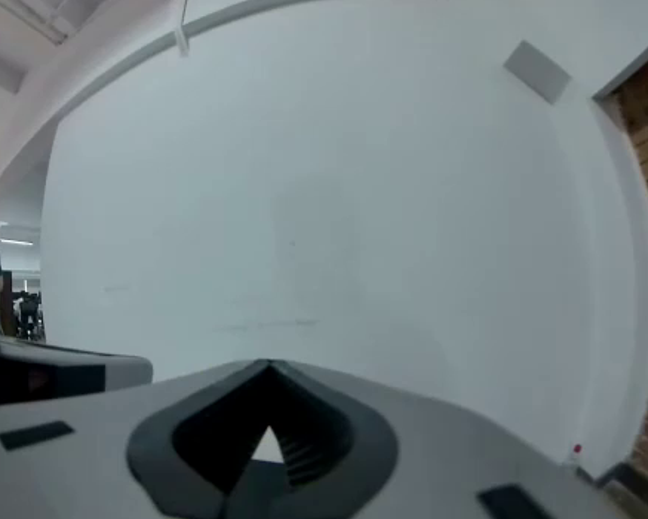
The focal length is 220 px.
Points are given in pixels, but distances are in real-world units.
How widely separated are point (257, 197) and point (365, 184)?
0.287m

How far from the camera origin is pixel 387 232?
21.88 inches

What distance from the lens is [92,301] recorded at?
56.6cm

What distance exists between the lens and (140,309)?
0.561 metres

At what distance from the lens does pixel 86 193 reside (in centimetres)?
58.6

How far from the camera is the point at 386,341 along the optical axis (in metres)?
0.542

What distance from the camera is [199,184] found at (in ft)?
1.878

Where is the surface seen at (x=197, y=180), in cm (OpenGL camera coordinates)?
(-37.1, 24.0, -57.3)

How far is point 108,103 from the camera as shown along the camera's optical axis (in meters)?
0.601

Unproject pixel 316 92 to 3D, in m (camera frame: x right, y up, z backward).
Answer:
(-0.002, 0.498, -0.577)

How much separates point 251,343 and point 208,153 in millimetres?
574

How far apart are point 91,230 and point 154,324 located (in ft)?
1.643

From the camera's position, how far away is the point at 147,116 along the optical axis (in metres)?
0.588

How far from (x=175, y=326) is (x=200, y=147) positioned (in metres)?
0.567

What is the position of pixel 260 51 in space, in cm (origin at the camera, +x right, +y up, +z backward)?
(-18.8, 74.1, -58.6)

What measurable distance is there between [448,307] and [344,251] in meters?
0.295

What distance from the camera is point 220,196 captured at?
0.570 meters

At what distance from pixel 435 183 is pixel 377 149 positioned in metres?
0.175
